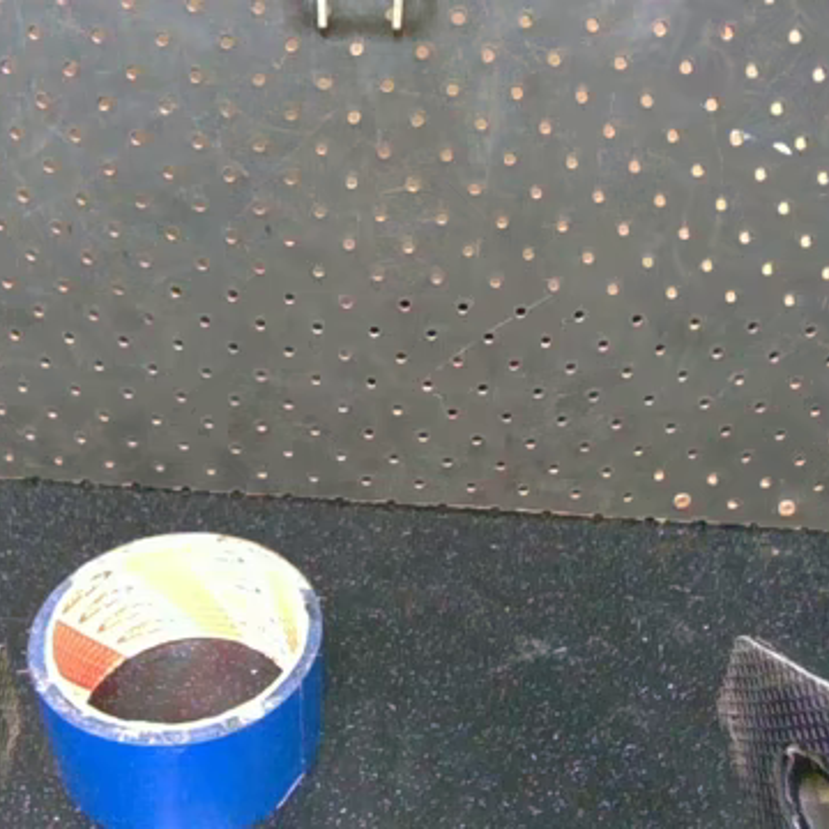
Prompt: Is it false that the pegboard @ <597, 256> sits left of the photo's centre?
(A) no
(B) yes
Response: (B)

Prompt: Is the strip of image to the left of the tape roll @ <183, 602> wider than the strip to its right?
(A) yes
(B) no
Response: (B)

